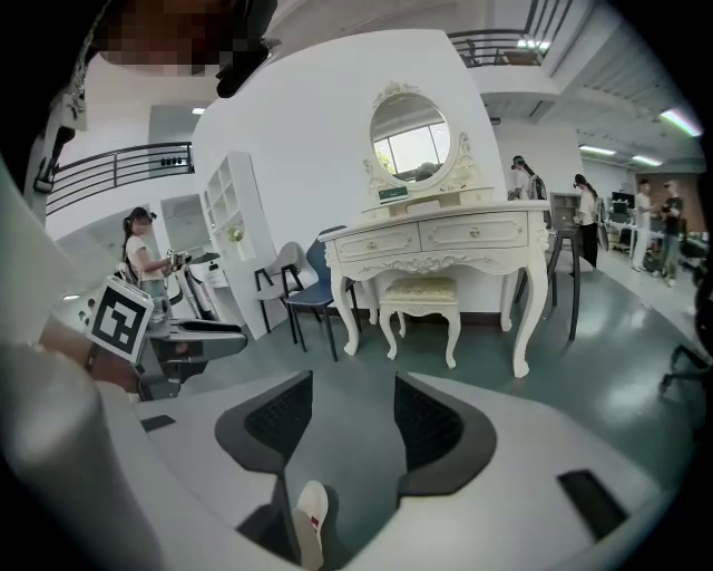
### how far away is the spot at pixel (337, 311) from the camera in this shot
approx. 152.1 centimeters

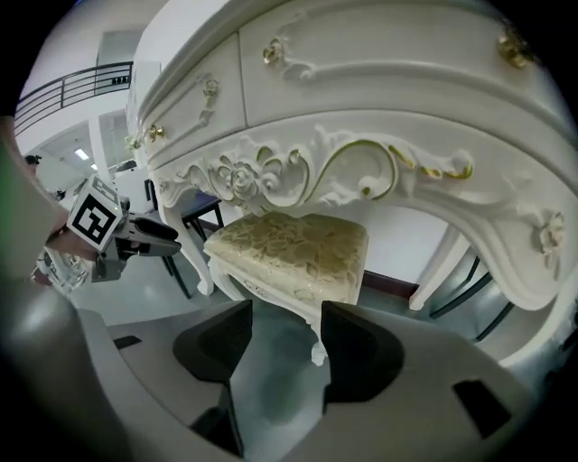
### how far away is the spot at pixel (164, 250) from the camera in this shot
approx. 18.8 centimeters

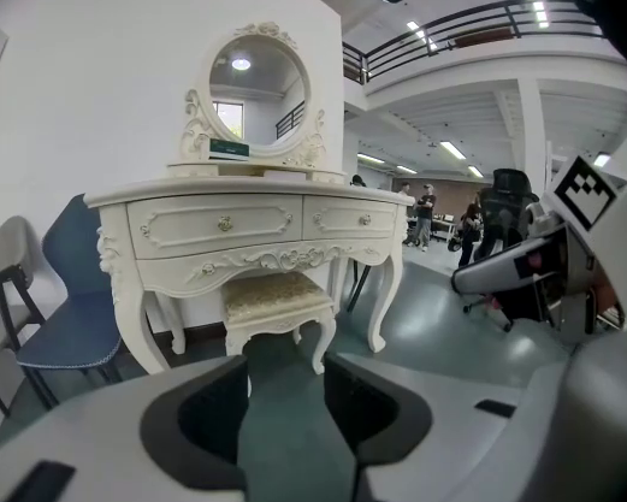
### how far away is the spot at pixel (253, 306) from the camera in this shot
approx. 46.5 centimeters

